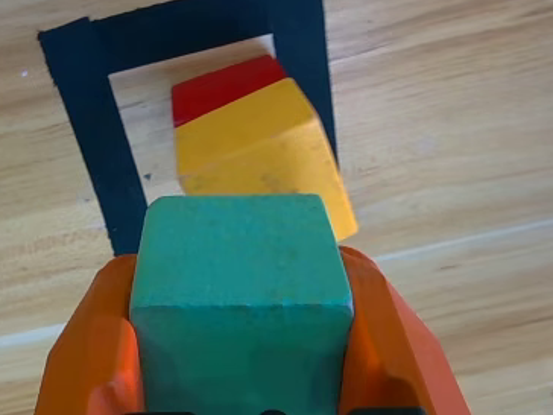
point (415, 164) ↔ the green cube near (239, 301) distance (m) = 0.17
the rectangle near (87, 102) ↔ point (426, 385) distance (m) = 0.17
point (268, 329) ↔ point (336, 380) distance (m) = 0.02
